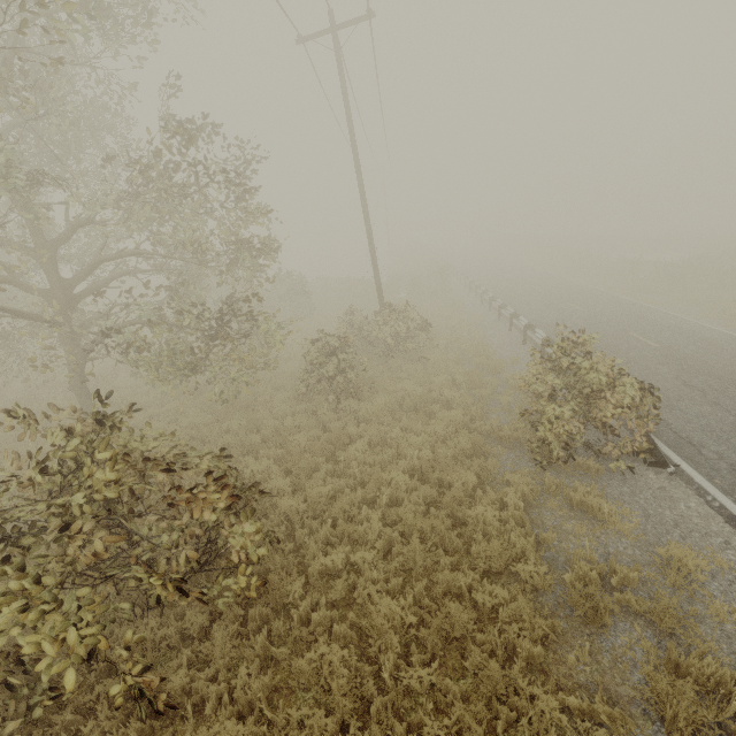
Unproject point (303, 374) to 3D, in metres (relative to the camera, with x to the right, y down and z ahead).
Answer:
(-2.11, 0.21, 11.96)

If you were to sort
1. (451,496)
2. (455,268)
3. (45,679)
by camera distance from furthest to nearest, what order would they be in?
(455,268)
(451,496)
(45,679)

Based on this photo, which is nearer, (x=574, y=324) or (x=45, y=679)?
(x=45, y=679)

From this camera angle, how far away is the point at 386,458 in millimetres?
8992

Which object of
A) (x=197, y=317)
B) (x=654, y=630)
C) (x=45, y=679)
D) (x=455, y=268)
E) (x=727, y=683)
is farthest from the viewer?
(x=455, y=268)

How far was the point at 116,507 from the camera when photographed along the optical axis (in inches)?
196

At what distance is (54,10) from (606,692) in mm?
16360

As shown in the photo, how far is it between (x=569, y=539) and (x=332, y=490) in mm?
4633

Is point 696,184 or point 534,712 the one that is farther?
point 696,184

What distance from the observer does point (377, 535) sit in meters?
6.90

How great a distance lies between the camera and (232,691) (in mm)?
4816

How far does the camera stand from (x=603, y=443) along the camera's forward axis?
8.83 m

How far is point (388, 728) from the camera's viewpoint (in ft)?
13.7

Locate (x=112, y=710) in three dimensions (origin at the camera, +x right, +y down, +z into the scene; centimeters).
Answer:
(-329, 440, 473)

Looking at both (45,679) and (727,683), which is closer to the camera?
(45,679)

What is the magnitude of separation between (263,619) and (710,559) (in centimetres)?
704

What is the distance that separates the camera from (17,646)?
14.2ft

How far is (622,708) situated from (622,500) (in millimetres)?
3750
